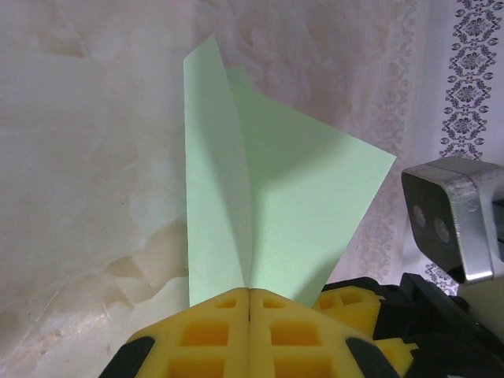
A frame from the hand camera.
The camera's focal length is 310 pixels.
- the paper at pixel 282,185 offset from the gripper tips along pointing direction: 0.029 metres.
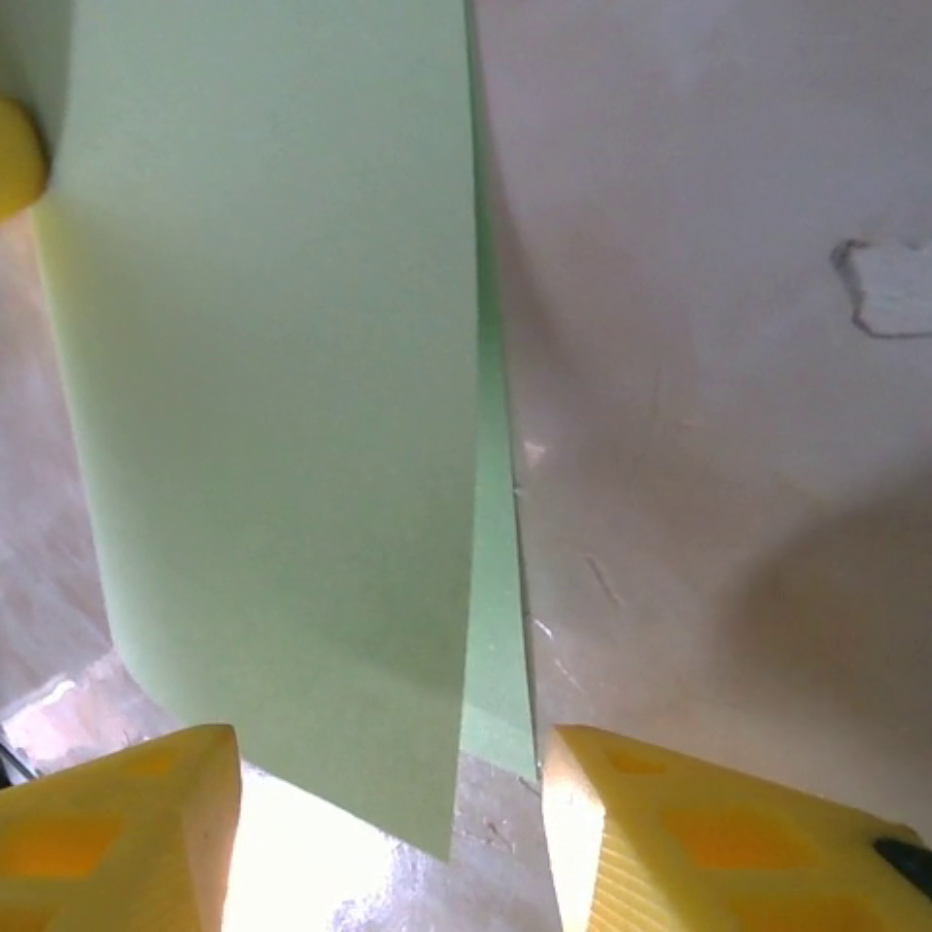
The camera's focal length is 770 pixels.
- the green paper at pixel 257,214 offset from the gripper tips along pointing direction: 0.038 metres.
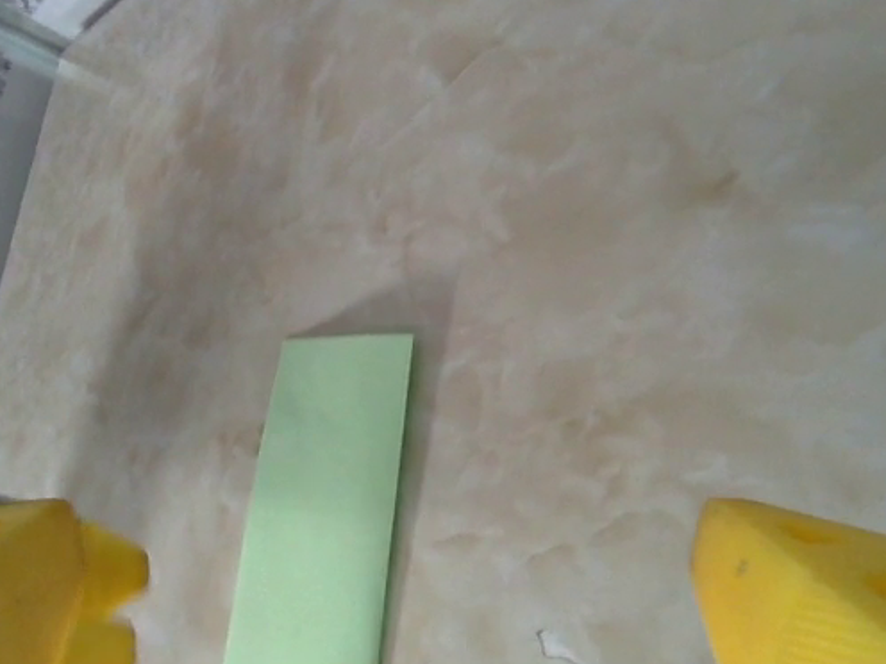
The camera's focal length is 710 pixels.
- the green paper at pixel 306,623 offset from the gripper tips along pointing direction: 0.131 metres.
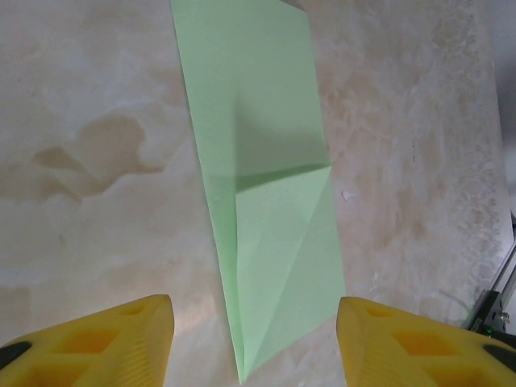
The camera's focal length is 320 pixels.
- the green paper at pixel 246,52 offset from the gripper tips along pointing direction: 0.116 metres.
